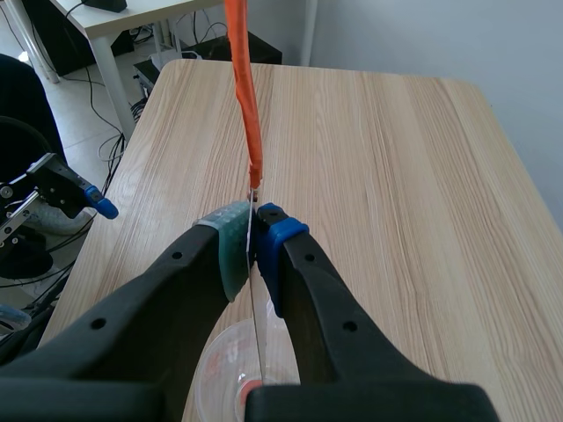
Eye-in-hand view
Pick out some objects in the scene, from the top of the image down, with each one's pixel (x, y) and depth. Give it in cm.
1. white desk: [100, 27], 72.8 cm
2. clear plastic cup: [227, 371], 27.3 cm

